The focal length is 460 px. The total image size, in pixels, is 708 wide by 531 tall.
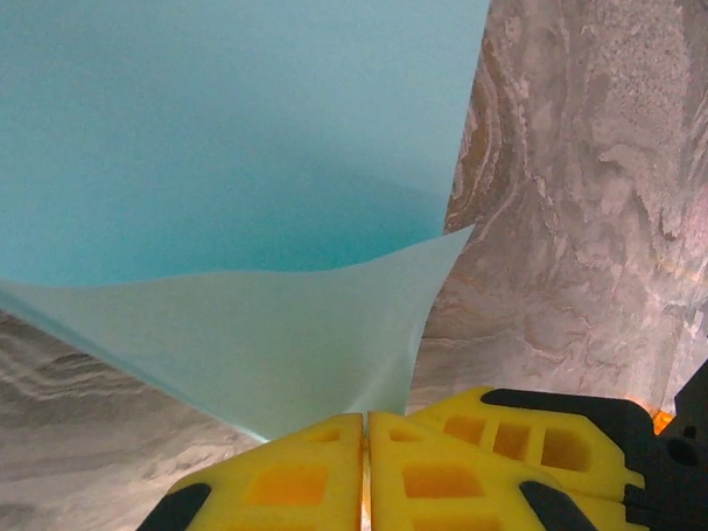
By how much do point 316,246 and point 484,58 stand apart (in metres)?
0.059

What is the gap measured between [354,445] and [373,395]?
1.87 inches

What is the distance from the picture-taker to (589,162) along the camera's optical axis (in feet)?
0.500

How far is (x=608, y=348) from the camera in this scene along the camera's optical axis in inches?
9.06

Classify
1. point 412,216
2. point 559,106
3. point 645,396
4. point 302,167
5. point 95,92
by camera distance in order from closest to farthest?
point 95,92 → point 302,167 → point 412,216 → point 559,106 → point 645,396

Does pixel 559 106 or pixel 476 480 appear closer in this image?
pixel 476 480

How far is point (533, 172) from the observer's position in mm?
133

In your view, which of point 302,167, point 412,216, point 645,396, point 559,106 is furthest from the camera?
point 645,396

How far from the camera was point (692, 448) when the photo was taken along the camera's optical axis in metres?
0.102

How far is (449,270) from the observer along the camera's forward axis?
12.4cm

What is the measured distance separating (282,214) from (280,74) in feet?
0.079

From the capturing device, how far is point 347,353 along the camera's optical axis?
0.109 meters

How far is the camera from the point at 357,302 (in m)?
0.105

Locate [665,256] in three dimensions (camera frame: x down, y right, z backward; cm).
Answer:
(-0.5, 16.3, -23.6)

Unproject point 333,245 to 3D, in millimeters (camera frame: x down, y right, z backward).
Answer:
(-4, -4, -95)

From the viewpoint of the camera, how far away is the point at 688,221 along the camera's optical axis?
0.241 metres

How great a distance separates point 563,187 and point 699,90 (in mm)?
100

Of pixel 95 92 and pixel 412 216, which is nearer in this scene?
pixel 95 92

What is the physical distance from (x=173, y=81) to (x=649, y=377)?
341 millimetres

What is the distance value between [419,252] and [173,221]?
0.060 m

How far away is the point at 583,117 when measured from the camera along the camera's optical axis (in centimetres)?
14.0

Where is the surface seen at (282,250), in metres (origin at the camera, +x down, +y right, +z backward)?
(-0.003, -0.014, -0.088)
